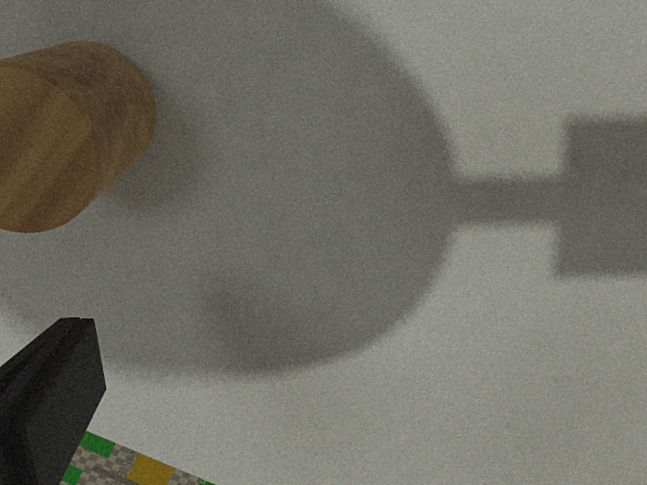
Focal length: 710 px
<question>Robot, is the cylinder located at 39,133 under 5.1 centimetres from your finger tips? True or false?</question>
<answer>False</answer>
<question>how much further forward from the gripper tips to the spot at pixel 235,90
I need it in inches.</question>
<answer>1.8 inches</answer>
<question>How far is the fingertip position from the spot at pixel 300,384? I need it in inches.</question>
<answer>2.4 inches</answer>
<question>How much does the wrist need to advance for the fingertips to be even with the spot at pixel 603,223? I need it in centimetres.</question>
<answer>4.4 centimetres</answer>
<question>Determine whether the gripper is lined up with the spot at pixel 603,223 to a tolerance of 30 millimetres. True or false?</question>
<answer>False</answer>
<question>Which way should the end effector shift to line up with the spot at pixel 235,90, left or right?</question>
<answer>Left</answer>
